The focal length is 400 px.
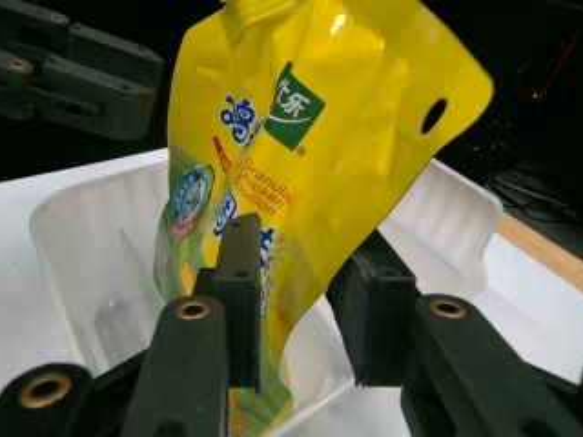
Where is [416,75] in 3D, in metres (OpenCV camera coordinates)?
(0.023, -0.027, 0.075)

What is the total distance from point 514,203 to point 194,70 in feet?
5.542

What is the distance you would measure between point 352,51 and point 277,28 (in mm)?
36

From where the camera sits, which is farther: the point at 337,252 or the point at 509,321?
the point at 509,321

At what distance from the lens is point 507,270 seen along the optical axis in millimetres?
338

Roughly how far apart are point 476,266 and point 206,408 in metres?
0.242

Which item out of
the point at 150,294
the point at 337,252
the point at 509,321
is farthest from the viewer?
the point at 509,321

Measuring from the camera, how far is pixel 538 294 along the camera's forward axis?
32.2 cm

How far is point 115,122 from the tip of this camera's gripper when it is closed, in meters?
0.094

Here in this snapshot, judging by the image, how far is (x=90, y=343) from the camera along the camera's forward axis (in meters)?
0.229

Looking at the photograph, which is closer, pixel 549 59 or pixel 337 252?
pixel 337 252

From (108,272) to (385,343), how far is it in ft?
0.686

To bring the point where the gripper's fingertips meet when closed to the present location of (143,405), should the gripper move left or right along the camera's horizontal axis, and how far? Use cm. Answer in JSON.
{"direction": "left", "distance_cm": 1.9}

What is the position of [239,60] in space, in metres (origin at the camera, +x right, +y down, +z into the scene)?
(-0.019, -0.058, 0.144)

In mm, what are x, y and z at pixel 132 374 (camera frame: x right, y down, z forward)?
(-26, 25, 63)

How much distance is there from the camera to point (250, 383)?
77mm

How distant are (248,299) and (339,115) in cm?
4.6

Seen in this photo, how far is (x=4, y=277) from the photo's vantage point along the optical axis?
257mm

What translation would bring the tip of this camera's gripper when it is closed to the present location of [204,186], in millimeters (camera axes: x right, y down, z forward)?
(-41, -21, 71)

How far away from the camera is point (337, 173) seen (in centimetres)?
8.9

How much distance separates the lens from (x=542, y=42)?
1.421m

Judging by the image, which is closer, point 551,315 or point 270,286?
point 270,286

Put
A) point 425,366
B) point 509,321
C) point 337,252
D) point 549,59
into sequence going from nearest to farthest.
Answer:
1. point 425,366
2. point 337,252
3. point 509,321
4. point 549,59

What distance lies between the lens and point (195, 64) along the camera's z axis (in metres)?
0.167

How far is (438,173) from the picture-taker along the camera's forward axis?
0.876ft

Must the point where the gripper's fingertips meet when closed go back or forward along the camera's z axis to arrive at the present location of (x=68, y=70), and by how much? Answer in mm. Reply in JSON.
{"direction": "forward", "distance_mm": 28}

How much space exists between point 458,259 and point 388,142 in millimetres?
212
